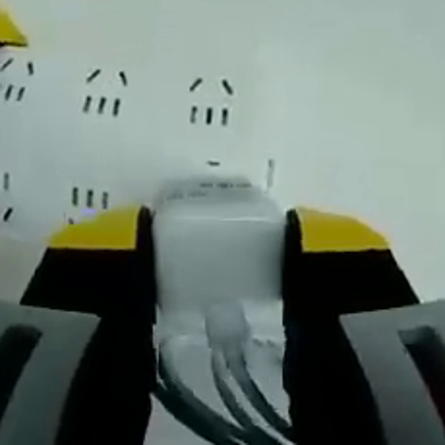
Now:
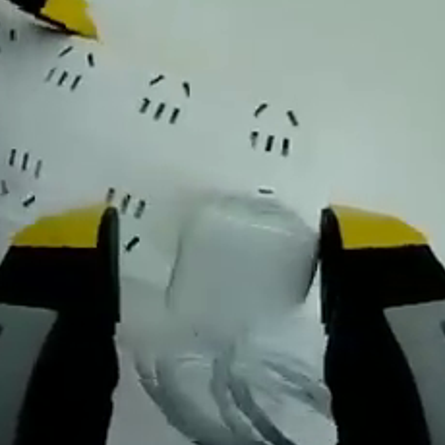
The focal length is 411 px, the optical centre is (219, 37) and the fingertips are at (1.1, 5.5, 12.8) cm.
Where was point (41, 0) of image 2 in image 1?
out of view
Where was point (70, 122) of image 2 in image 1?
[25, 133]
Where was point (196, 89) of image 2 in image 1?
[132, 77]
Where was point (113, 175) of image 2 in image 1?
[74, 174]
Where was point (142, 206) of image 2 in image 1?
[105, 197]
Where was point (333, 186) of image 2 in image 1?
[276, 148]
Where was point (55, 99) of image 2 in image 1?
[6, 113]
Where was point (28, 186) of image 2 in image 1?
[2, 201]
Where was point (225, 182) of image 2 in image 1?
[174, 162]
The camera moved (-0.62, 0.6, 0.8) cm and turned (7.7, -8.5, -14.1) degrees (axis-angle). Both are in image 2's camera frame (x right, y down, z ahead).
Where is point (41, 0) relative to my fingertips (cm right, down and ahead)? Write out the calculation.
Match in image 1: out of view, so can't triangulate
Depth by eye: about 16.2 cm
Right of the camera: about -7.6 cm
Down from the camera: about -1.6 cm
From the fingertips = (right, down, depth) - fingertips = (-7.6, -1.6, 16.2) - (1.1, 5.5, 12.8) = (-8.7, -7.1, 3.4) cm
Is that point where the fingertips would close? no
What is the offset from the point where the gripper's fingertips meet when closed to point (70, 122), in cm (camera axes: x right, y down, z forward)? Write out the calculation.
Match in image 1: (25, 133)
Lens distortion: too large to triangulate
Depth by eye: about 16.1 cm
Right of the camera: about -6.2 cm
Down from the camera: about 3.6 cm
From the fingertips = (right, down, depth) - fingertips = (-6.2, 3.6, 16.1) - (1.1, 5.5, 12.8) = (-7.3, -1.9, 3.3) cm
Is that point where the fingertips would close? no
